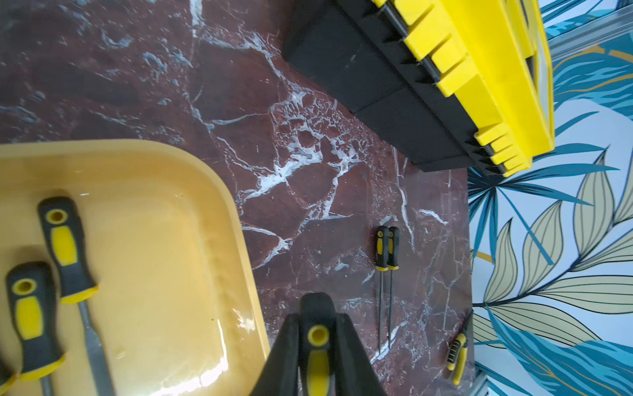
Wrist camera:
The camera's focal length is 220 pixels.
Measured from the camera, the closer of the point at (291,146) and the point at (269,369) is the point at (269,369).
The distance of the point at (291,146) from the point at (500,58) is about 21 centimeters.
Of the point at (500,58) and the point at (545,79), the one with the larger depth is the point at (545,79).
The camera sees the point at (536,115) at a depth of 24 centimeters.
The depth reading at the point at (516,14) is 21 centimeters.
